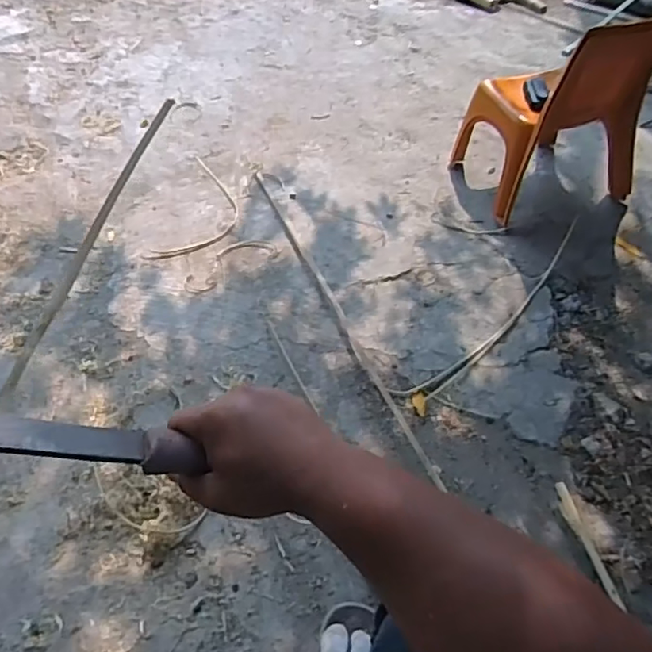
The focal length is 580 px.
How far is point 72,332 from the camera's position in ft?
3.605

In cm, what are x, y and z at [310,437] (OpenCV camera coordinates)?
(-1.1, 7.6, 40.4)

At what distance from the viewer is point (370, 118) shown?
1.764 meters

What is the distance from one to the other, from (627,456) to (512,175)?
685 mm

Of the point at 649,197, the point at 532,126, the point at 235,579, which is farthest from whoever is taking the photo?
the point at 649,197

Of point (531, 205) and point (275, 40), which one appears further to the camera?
point (275, 40)

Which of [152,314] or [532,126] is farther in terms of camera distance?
[532,126]

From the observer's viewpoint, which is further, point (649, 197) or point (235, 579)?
point (649, 197)

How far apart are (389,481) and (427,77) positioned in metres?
1.909

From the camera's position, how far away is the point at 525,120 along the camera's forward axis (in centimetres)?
136.7

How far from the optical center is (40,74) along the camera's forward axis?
1.796 m

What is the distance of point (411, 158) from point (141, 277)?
0.842 metres

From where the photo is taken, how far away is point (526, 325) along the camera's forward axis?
1.189 metres

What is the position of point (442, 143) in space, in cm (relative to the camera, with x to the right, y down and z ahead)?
(33.9, -53.4, 168.1)

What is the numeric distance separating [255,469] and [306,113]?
1.542m

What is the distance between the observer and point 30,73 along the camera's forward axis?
70.87 inches

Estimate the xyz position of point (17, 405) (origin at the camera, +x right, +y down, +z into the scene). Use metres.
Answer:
(-0.510, 0.131, 0.972)

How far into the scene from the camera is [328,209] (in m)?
1.418

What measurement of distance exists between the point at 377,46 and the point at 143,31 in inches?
34.07

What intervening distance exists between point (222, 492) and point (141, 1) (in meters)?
2.497

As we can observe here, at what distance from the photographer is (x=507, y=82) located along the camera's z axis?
4.957 ft

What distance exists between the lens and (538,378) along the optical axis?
1114 mm

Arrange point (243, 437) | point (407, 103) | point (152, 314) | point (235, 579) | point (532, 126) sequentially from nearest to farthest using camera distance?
point (243, 437), point (235, 579), point (152, 314), point (532, 126), point (407, 103)
